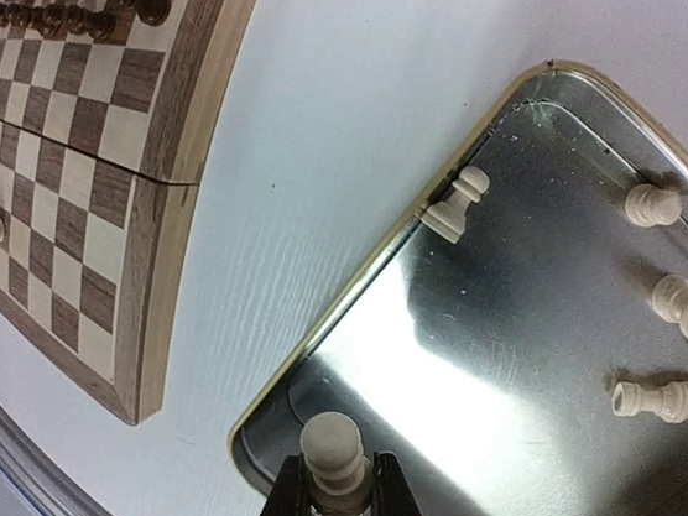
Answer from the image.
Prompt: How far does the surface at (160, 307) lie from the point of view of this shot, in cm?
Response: ~20.3 centimetres

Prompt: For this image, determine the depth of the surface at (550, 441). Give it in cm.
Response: ~15.9 centimetres

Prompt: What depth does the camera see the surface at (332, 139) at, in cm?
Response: ~17.5 centimetres

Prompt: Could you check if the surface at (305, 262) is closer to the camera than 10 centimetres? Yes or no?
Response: no

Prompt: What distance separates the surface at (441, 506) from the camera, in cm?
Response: ~18.1 centimetres

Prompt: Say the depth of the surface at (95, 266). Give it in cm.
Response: ~20.1 centimetres

